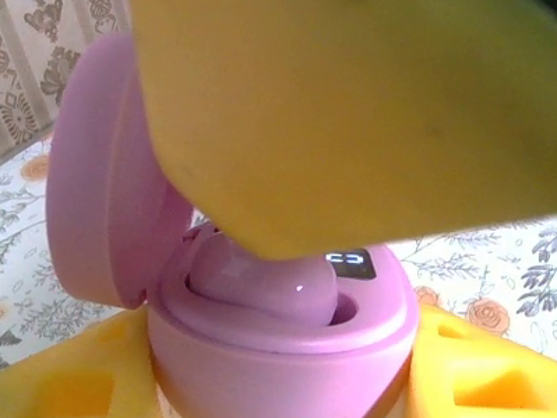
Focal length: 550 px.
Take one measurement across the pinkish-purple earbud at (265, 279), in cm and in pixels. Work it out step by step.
Actual span ≈ 2.1 cm
Endpoints: (191, 263), (337, 296)
Apparent span = √((337 - 191)² + (296 - 263)²) = 150 px
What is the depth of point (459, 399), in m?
0.067
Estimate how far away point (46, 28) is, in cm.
57.4
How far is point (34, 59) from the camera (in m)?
0.571
